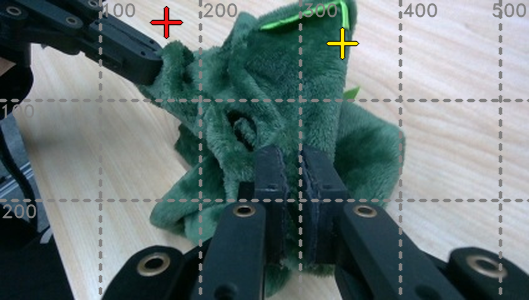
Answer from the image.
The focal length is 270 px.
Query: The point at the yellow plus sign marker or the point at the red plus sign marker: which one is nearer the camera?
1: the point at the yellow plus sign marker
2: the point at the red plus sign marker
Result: 1: the point at the yellow plus sign marker
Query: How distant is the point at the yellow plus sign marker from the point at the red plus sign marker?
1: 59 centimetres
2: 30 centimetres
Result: 2: 30 centimetres
